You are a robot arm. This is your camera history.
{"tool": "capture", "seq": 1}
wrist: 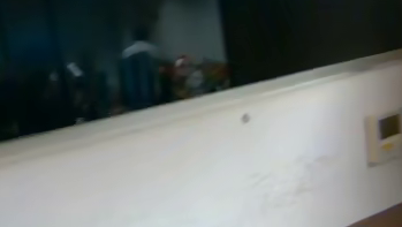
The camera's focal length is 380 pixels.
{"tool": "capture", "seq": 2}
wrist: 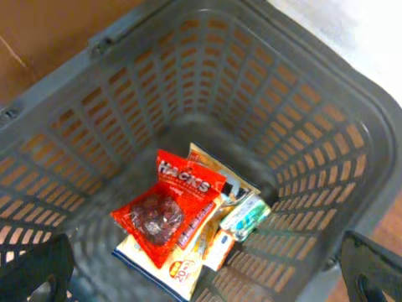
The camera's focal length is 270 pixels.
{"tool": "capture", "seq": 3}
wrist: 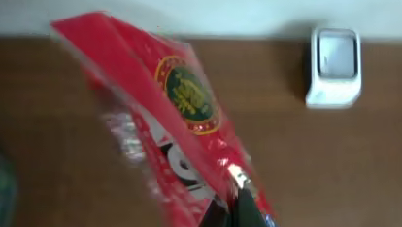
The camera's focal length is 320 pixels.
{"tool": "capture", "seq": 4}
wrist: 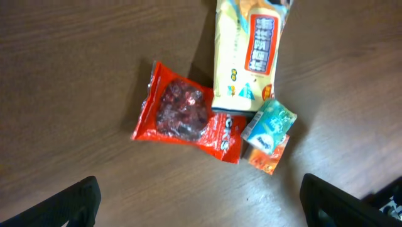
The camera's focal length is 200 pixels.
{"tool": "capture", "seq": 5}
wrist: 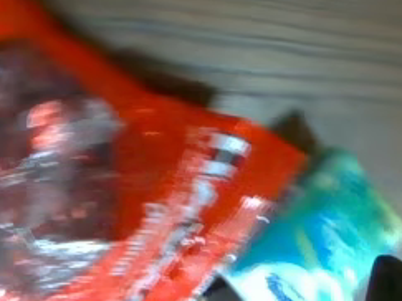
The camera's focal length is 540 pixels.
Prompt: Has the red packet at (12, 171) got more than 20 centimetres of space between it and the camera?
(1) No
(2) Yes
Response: (1) No

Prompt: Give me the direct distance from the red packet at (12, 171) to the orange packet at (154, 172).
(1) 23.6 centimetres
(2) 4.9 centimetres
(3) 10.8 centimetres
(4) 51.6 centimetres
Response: (2) 4.9 centimetres

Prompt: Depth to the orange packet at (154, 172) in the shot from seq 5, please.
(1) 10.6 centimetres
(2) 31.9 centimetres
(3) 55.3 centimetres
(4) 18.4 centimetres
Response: (4) 18.4 centimetres

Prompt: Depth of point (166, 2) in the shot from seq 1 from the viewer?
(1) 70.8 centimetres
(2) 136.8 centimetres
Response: (1) 70.8 centimetres

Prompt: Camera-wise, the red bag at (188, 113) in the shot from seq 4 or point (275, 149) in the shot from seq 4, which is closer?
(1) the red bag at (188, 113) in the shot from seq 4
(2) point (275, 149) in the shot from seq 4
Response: (1) the red bag at (188, 113) in the shot from seq 4

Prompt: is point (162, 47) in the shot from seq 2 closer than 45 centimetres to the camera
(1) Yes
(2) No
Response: (1) Yes

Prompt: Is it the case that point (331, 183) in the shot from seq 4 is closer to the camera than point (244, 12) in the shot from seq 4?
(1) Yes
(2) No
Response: (2) No

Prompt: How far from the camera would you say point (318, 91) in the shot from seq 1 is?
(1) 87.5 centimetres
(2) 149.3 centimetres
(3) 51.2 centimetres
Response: (1) 87.5 centimetres

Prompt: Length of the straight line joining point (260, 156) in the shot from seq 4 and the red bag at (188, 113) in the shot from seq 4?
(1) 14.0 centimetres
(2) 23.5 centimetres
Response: (1) 14.0 centimetres

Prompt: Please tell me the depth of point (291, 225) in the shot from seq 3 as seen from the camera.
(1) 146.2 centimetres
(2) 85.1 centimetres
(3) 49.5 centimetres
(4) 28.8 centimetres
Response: (3) 49.5 centimetres

